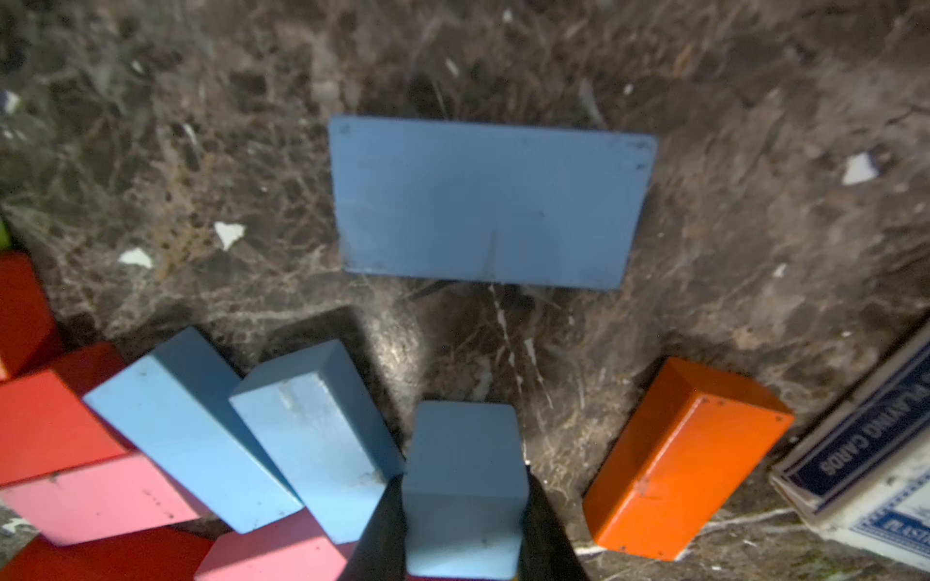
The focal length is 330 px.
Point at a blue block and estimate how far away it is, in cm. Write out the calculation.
Location: (162, 402)
Endpoints: (136, 361), (286, 516)
Span in the image = √((286 - 136)² + (516 - 361)²) = 216 px
Real span ≈ 6.0 cm
Depth = focal length × real span / span in the image = 330 × 6.0 / 216 = 9.2 cm
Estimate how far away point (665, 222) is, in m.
0.08
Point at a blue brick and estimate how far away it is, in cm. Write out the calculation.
Location: (463, 200)
Endpoints: (334, 193), (639, 213)
Span in the image = √((639 - 334)² + (213 - 193)²) = 306 px
Real span ≈ 6.0 cm
Depth = focal length × real span / span in the image = 330 × 6.0 / 306 = 6.5 cm
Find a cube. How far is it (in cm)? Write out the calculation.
Location: (466, 482)
Endpoints: (402, 488), (528, 492)
Span in the image = √((528 - 402)² + (492 - 488)²) = 126 px
Real span ≈ 3.0 cm
Depth = focal length × real span / span in the image = 330 × 3.0 / 126 = 7.9 cm
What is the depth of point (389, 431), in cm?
10.6
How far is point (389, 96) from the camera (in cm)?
7.1
